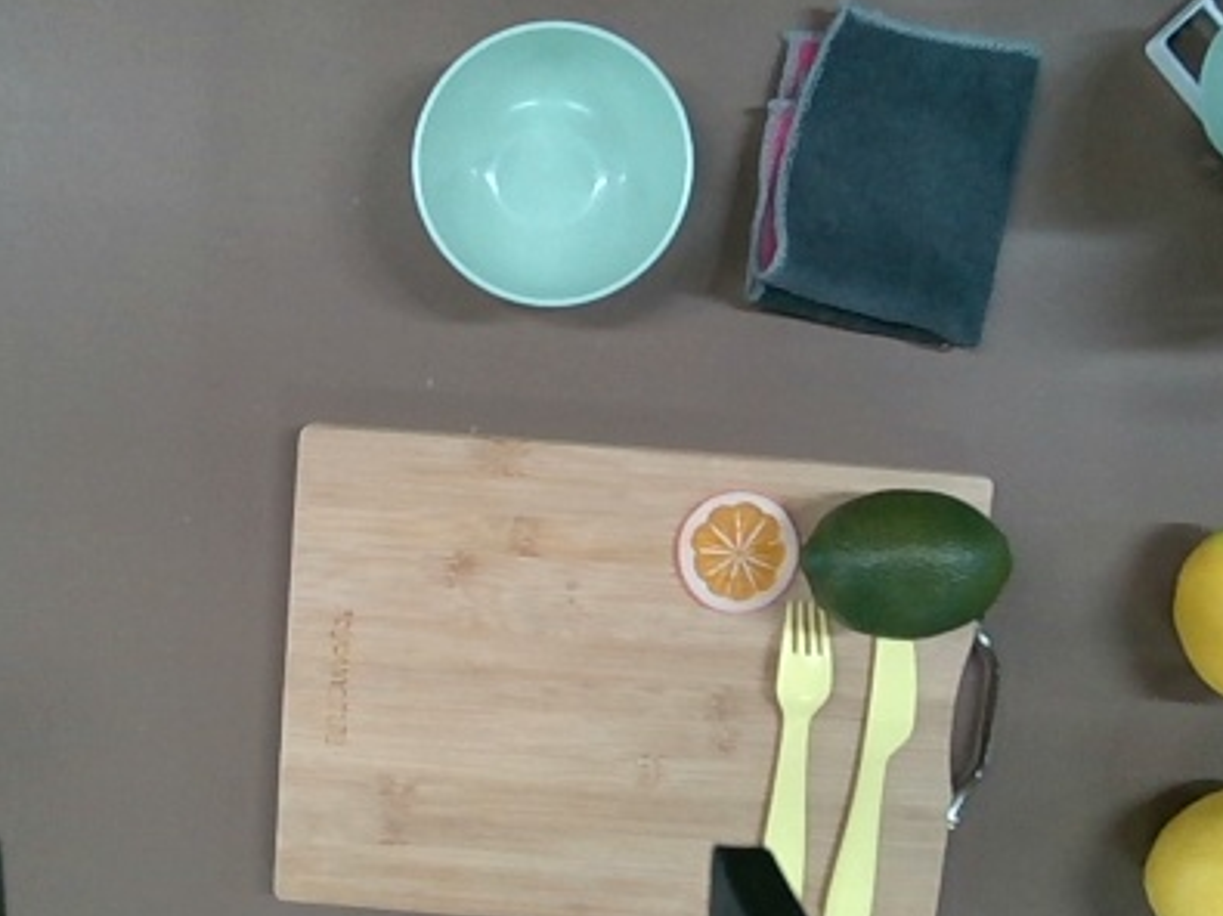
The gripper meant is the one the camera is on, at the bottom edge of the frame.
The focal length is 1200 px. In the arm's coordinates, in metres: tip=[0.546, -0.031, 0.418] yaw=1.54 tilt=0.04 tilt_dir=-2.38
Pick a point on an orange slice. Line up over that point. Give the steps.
Orange slice: pixel (738, 540)
Going straight down, the gripper lands at: (439, 486)
Gap right in the picture ≈ 0.142 m
Gap up in the picture ≈ -0.026 m
Picture right, in the arm's axes = (cos(yaw), sin(yaw)) = (cos(1.54), sin(1.54)) = (0.031, 1.000)
Picture up, in the arm's axes = (-sin(yaw), cos(yaw)) = (-1.000, 0.031)
Move = gap right × picture right + gap up × picture up = 0.142 × (0.031, 1.000) + (-0.026) × (-1.000, 0.031) = (0.030, 0.141) m
Target = tip + move = (0.546, -0.031) + (0.030, 0.141) = (0.576, 0.110) m
Distance to move = √(0.030² + 0.141²) = 0.144 m
Lined up already (within 0.02 m)? 0.144 ≥ 0.02, so no
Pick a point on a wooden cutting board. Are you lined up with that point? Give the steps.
Wooden cutting board: pixel (524, 734)
Going straight down, the gripper lands at: (439, 486)
Gap right in the picture ≈ 0.041 m
Gap up in the picture ≈ -0.123 m
Picture right, in the arm's axes = (cos(yaw), sin(yaw)) = (cos(1.54), sin(1.54)) = (0.031, 1.000)
Picture up, in the arm's axes = (-sin(yaw), cos(yaw)) = (-1.000, 0.031)
Move = gap right × picture right + gap up × picture up = 0.041 × (0.031, 1.000) + (-0.123) × (-1.000, 0.031) = (0.124, 0.037) m
Target = tip + move = (0.546, -0.031) + (0.124, 0.037) = (0.670, 0.006) m
Distance to move = √(0.124² + 0.037²) = 0.129 m
Lined up (within 0.02 m)? 0.129 ≥ 0.02, so no
